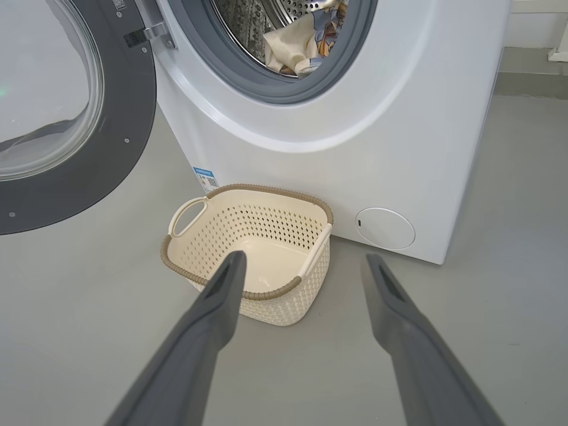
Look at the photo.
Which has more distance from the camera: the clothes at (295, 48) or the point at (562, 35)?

The point at (562, 35), it's more distant.

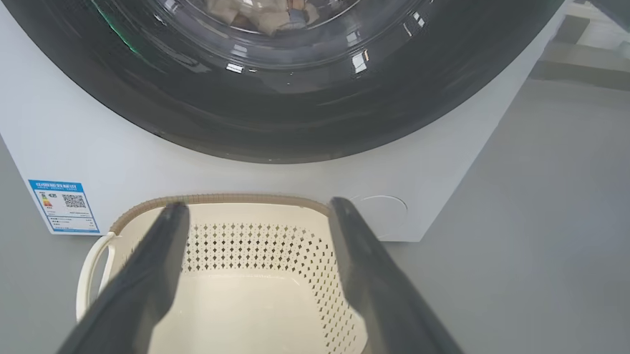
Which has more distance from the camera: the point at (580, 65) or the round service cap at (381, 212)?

The point at (580, 65), it's more distant.

